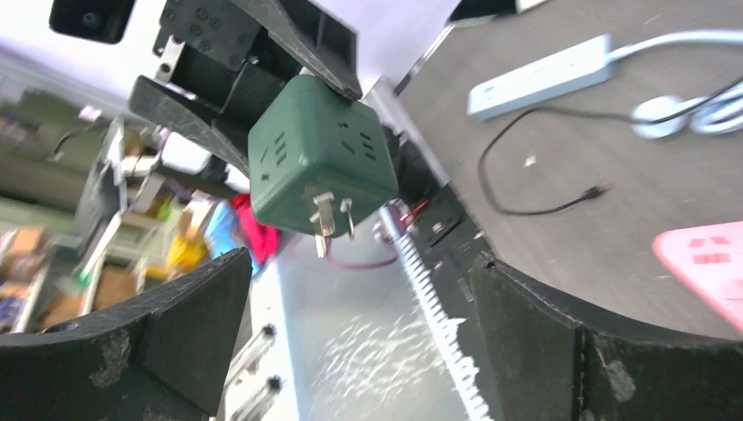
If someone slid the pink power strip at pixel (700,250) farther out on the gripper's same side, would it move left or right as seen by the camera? right
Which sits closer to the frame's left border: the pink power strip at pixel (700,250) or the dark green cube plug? the dark green cube plug
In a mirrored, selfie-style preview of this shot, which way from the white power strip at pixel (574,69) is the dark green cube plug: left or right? right
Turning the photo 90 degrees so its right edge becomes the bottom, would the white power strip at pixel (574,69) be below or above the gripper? below
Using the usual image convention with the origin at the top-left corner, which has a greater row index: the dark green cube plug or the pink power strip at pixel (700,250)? the pink power strip
